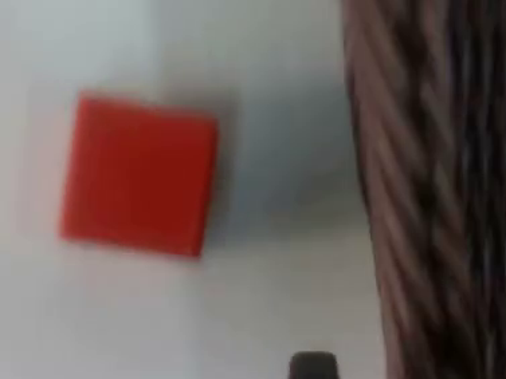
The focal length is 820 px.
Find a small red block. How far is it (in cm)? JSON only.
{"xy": [141, 169], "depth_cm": 17.4}
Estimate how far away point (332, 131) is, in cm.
21.4
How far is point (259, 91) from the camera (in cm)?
21.0
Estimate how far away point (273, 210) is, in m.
0.209
